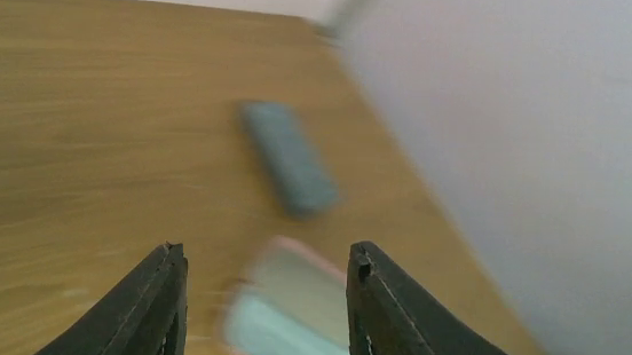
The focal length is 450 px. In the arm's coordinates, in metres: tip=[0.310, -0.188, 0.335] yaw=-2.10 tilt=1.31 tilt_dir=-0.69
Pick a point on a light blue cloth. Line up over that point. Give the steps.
Light blue cloth: pixel (259, 330)
Where the gripper would land: below the picture
Offset right in the picture ≈ 0.178 m
Offset up in the picture ≈ 0.127 m
Picture right, in the arm's axes = (cos(yaw), sin(yaw)) = (cos(-2.10), sin(-2.10)) = (-0.505, -0.863)
Picture up, in the arm's axes = (-sin(yaw), cos(yaw)) = (0.863, -0.505)
Move = offset right × picture right + offset up × picture up = 0.178 × (-0.505, -0.863) + 0.127 × (0.863, -0.505) = (0.020, -0.218) m
Target = tip + move = (0.310, -0.188) + (0.020, -0.218) = (0.330, -0.406) m
Length of the move = √(0.020² + (-0.218)²) = 0.219 m
Lined up to begin with (within 0.02 m)? 0.219 ≥ 0.02, so no
